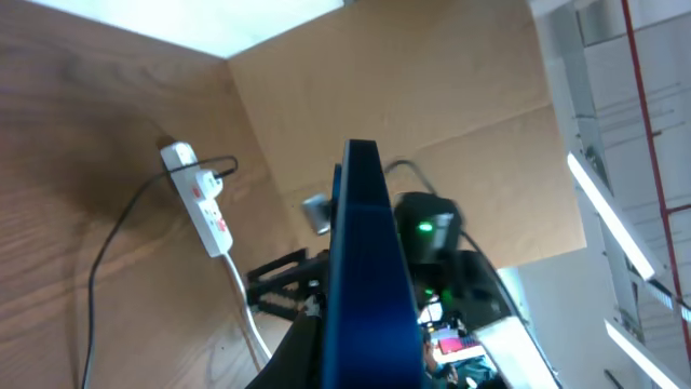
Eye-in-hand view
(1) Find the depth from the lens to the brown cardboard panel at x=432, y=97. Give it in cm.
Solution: 90.7 cm
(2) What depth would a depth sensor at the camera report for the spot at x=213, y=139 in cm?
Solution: 77.0 cm
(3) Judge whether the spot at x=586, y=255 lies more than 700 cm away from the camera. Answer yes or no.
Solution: No
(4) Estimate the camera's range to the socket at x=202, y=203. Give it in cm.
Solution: 61.1 cm
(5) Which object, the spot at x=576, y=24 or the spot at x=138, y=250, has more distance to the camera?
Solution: The spot at x=576, y=24
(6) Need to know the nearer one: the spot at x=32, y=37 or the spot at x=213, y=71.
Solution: The spot at x=32, y=37
